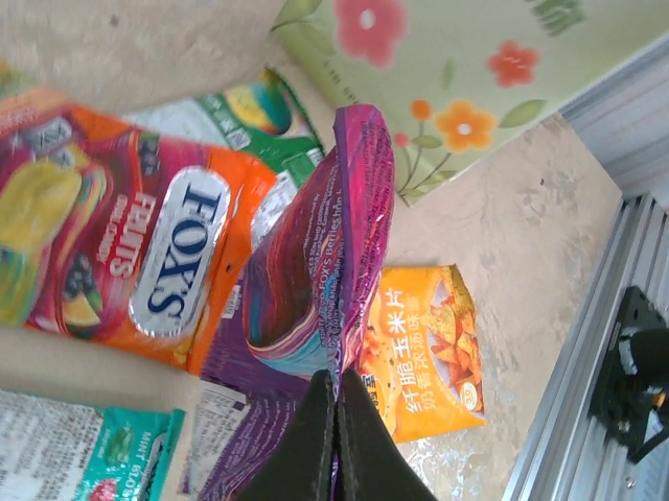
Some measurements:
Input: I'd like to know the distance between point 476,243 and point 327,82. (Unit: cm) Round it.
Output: ~21 centimeters
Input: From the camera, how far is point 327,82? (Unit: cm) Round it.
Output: Roughly 35 centimeters.
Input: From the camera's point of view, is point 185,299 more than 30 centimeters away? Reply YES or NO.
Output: NO
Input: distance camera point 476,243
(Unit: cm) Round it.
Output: The camera is 40 centimeters from point 476,243.
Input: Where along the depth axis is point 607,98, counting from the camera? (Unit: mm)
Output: Roughly 591 millimeters from the viewpoint.
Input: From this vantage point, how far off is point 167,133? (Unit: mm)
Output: Estimated at 253 millimeters.
